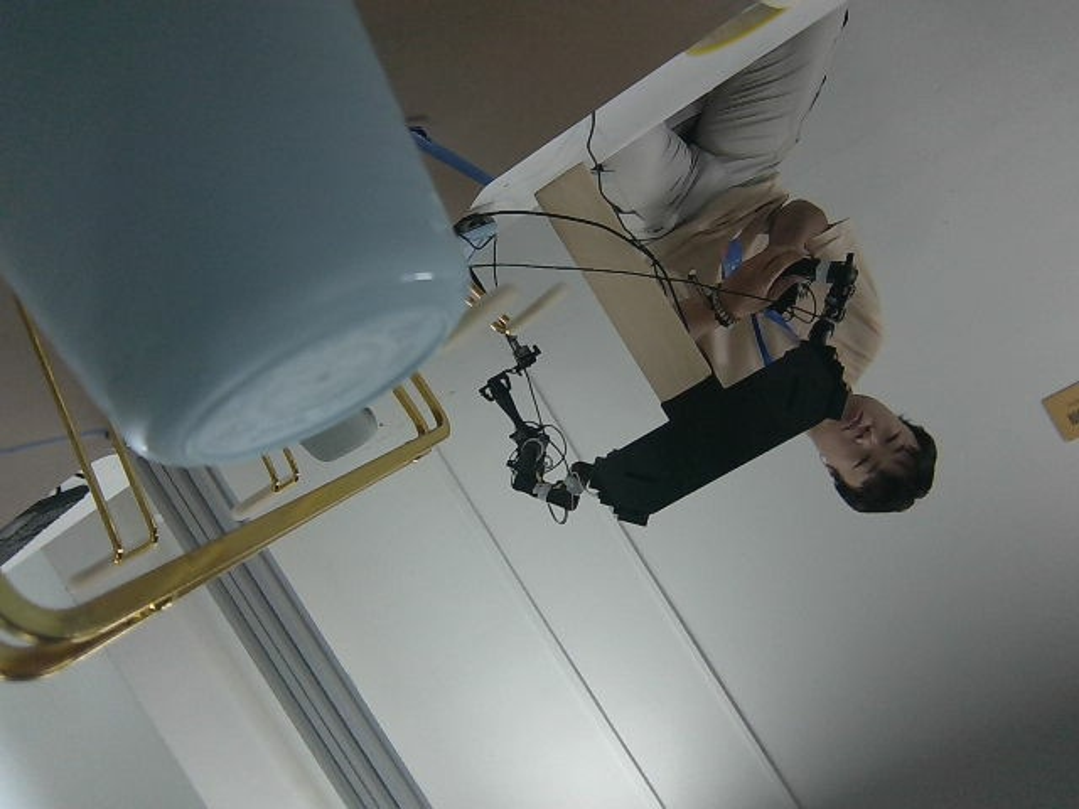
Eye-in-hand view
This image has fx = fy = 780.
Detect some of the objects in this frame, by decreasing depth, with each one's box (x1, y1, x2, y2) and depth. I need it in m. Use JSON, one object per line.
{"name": "wooden board", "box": [538, 165, 711, 401], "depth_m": 1.249}
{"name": "gold metal cup rack", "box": [0, 374, 450, 679], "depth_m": 0.124}
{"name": "light blue cup", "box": [0, 0, 465, 465], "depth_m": 0.101}

